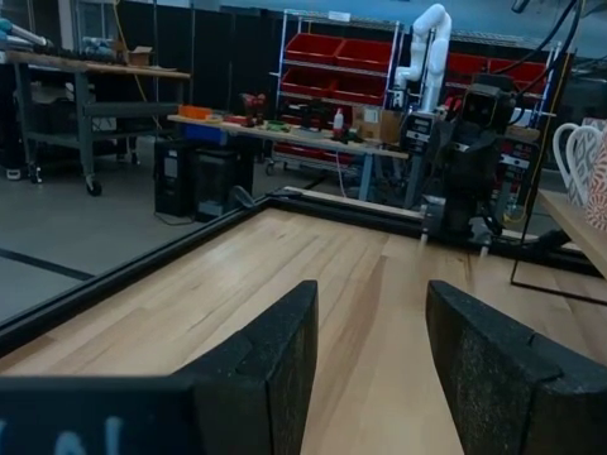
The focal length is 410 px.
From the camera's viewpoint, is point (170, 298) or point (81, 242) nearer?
point (170, 298)

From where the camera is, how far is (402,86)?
2.825 metres

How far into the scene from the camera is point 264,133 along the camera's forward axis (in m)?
3.172

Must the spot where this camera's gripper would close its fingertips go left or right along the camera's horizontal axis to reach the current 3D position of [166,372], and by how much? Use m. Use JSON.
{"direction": "left", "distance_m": 0.137}

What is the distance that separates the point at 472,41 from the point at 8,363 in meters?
4.149

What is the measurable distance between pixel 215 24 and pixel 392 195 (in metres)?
2.838

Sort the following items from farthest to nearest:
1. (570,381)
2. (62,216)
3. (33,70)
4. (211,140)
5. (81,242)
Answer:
(33,70) > (211,140) > (62,216) > (81,242) > (570,381)

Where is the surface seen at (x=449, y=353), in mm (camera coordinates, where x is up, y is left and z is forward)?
(-27, -32, 86)

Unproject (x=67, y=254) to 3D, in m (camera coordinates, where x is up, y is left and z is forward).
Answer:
(-0.167, 1.433, 2.633)

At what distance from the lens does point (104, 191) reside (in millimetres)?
3896

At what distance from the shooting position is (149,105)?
391.8 cm

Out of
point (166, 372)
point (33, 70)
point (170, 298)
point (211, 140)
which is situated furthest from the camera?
point (33, 70)

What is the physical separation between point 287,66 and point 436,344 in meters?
4.535

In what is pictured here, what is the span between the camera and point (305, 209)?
0.833 metres

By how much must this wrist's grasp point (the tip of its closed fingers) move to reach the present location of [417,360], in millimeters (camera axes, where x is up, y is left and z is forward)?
(-116, -97, 299)

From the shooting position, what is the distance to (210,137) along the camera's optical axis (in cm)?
357.1

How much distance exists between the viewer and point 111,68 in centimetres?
368.4

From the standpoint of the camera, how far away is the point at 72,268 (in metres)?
2.483

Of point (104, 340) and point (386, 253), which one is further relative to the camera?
point (386, 253)

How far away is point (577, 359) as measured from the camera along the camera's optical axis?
6.1 cm

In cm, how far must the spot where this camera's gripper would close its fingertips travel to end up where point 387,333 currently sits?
36.3

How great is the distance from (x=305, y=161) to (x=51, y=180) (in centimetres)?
238.7

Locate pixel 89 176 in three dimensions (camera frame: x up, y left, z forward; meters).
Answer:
(0.442, 1.843, 3.721)

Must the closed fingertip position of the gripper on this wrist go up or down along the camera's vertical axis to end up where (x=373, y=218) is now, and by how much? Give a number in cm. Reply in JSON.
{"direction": "up", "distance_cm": 3.9}

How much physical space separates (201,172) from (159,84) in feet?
5.596

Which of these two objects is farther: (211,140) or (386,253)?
(211,140)

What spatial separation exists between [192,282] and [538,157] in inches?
18.52
